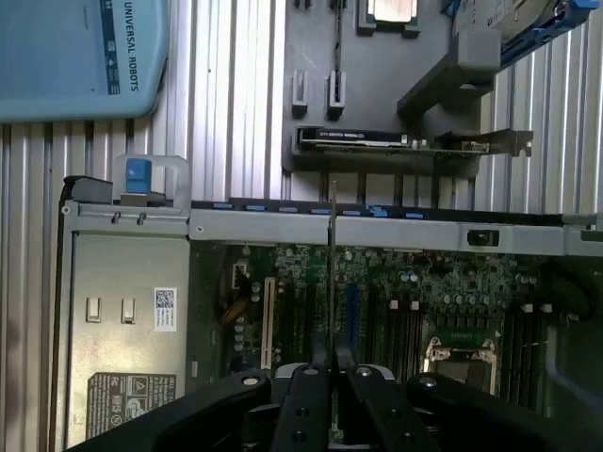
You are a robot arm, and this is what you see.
Operator: Distance of the graphics card at (405, 141) from the lens, in centimetres? Roughly is fine. Reply in plain English.
Robot: It's about 31 centimetres away.
Operator: Depth estimate for the point at (98, 124), please. [centimetres] Roughly is fine. Reply in plain English.
Robot: Somewhere near 37 centimetres.
Operator: Out of the point at (394, 137) and the point at (201, 301), which is closer in? Reply in plain English.
Robot: Going with the point at (201, 301).
Operator: Estimate the true distance between the graphics card at (405, 141) and the point at (201, 301). [centimetres] Roughly is fine. Reply in plain English.
Robot: Looks like 21 centimetres.
Operator: What depth does the camera see the point at (403, 265) at, in centimetres? Roughly is fine. Reply in plain English.
Robot: It's roughly 37 centimetres from the lens.
Operator: How far from the camera would you say the point at (284, 325) is, in centimetres? Roughly is fine. Reply in plain English.
Robot: I'd estimate 37 centimetres.
